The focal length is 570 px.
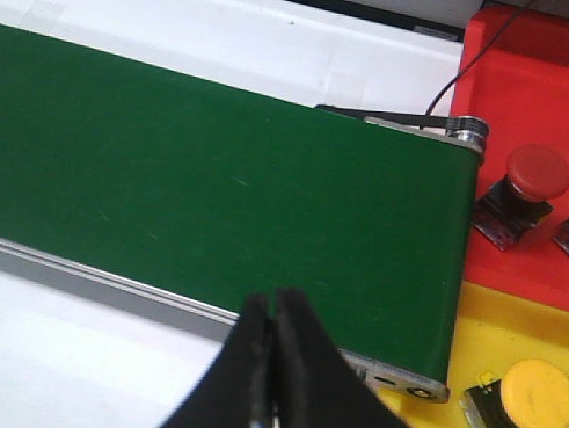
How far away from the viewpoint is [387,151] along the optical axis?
1.185 feet

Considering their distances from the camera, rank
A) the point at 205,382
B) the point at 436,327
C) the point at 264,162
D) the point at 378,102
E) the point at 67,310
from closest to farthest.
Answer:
the point at 205,382 → the point at 436,327 → the point at 264,162 → the point at 67,310 → the point at 378,102

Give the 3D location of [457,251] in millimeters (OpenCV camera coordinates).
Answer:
(99, 21, 333)

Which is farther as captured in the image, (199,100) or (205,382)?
(199,100)

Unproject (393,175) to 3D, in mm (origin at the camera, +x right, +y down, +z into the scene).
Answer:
(67, -24, 354)

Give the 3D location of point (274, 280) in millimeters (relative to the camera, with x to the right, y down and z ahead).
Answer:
(-6, 37, 320)

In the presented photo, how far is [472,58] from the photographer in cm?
45.2

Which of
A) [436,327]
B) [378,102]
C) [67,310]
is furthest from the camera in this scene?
[378,102]

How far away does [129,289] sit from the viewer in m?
0.321

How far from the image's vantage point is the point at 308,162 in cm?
35.6

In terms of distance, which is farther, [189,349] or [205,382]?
[189,349]

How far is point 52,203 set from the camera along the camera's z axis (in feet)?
1.098

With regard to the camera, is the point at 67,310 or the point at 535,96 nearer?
the point at 67,310

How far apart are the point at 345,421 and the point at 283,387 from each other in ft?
0.063

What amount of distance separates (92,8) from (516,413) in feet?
1.484

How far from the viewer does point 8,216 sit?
0.330 metres

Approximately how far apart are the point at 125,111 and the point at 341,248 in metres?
0.165

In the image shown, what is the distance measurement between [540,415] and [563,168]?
146mm

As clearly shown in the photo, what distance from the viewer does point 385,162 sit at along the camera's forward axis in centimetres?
35.8

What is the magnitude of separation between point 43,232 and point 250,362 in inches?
10.80

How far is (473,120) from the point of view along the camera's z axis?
37.4cm

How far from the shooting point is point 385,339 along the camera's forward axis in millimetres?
307

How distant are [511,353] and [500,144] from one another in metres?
0.162
